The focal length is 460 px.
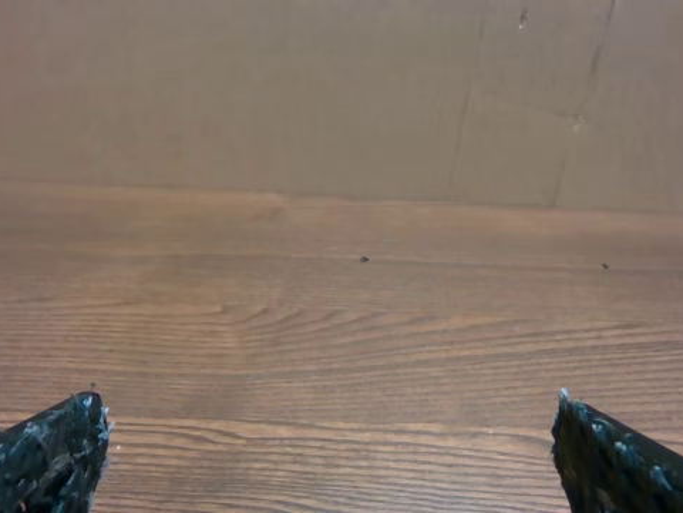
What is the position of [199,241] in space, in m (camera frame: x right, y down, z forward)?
(-0.153, -0.016, 0.498)

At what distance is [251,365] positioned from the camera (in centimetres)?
34.3

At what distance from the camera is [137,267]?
0.449 m

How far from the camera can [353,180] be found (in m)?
0.621

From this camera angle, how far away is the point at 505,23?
0.532 meters

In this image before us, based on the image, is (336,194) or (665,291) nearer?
(665,291)

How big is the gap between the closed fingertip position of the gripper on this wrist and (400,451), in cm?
21.5

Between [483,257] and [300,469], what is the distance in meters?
0.320

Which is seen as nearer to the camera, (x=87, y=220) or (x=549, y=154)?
(x=87, y=220)

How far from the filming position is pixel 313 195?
624 millimetres

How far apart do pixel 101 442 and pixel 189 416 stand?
8.77 inches

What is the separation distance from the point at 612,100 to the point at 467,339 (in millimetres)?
400

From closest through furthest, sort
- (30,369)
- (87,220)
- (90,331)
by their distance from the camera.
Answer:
(30,369), (90,331), (87,220)

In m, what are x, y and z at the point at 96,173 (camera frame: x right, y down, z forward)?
(-0.329, -0.111, 0.614)

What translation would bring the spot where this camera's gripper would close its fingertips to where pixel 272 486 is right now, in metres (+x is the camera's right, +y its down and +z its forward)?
(-0.038, 0.097, 0.167)

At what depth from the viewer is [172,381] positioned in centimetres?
32.5

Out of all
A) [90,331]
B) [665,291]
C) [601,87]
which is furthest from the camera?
[601,87]

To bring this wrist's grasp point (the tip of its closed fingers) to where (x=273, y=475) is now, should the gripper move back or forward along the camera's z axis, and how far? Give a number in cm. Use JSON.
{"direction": "forward", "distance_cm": 17.3}

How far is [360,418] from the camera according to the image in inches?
12.11

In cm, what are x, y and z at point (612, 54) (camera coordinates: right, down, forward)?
(32.3, -24.0, 54.9)

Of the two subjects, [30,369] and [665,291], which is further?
[665,291]

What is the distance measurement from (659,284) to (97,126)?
2.225ft

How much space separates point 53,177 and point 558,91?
2.183ft

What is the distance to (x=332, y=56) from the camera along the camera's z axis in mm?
546

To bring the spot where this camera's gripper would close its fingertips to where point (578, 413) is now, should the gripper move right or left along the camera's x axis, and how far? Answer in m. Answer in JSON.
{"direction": "right", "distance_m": 0.047}

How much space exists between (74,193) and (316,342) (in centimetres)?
41.8

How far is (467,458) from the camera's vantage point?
0.287 metres
